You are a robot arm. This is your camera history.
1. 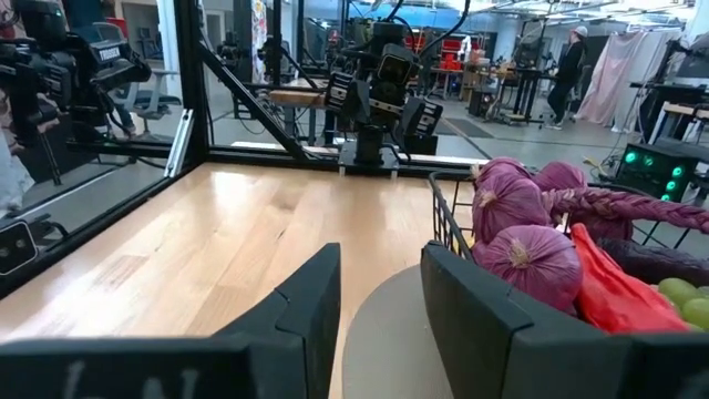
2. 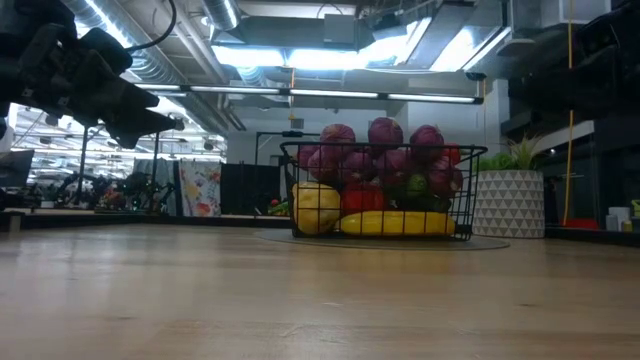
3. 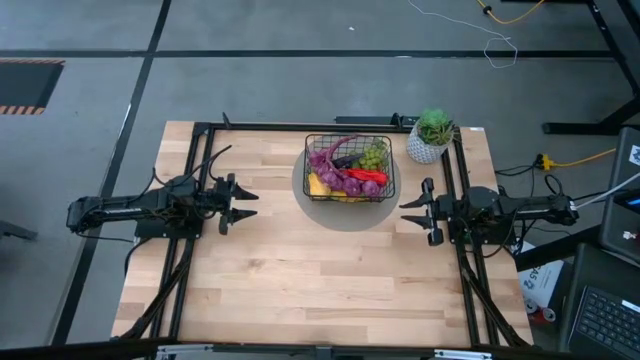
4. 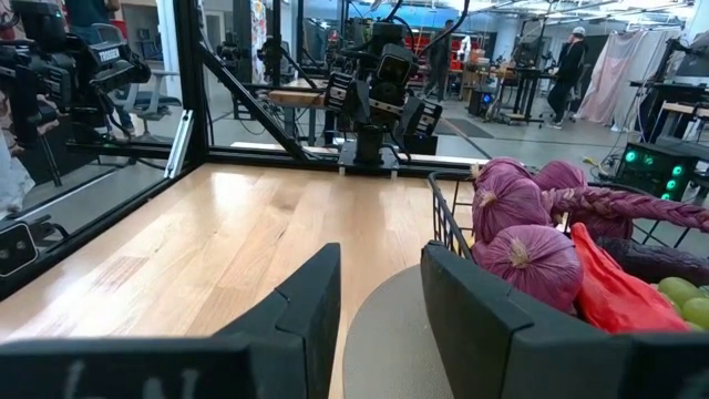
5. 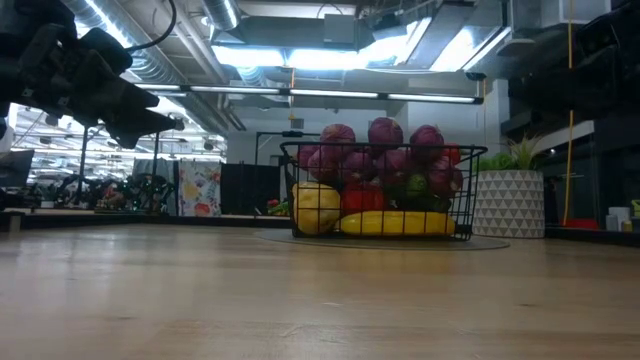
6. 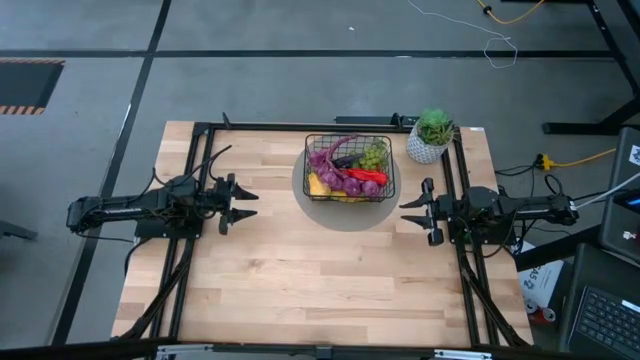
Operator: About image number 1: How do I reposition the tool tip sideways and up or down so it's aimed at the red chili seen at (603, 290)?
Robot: Right: 4.7 inches, down: 2.1 inches.
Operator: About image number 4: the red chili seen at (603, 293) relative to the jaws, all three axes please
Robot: Right: 4.6 inches, down: 2.1 inches, forward: 2.3 inches.
